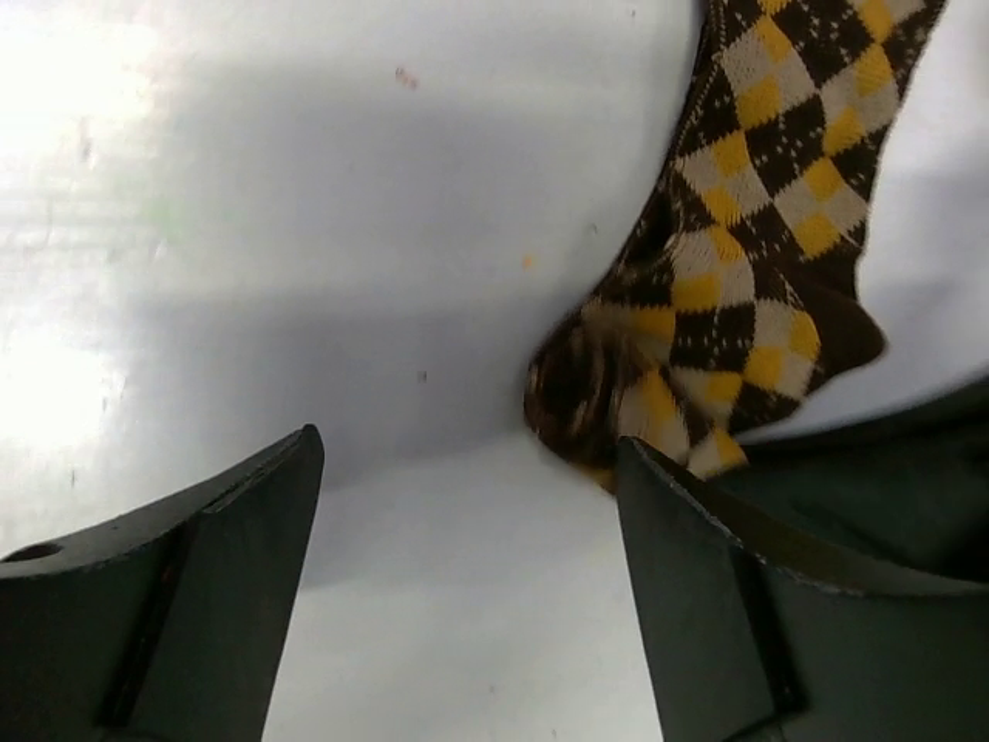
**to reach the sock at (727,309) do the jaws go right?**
yes

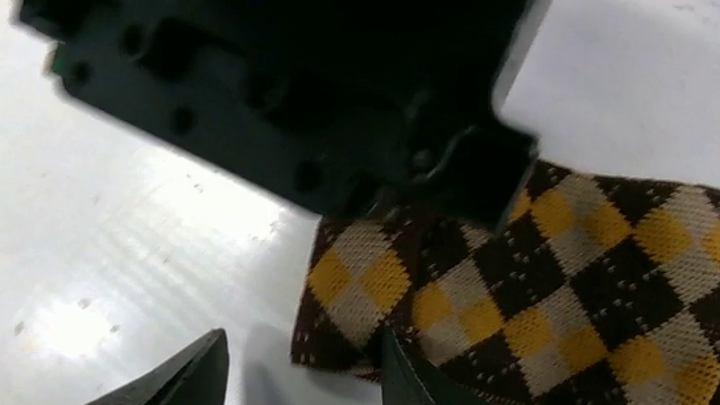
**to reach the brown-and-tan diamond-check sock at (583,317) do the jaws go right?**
yes

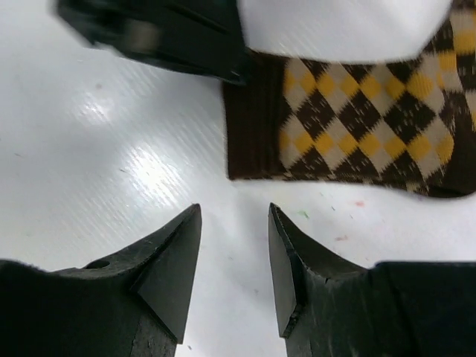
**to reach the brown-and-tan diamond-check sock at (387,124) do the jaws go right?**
yes

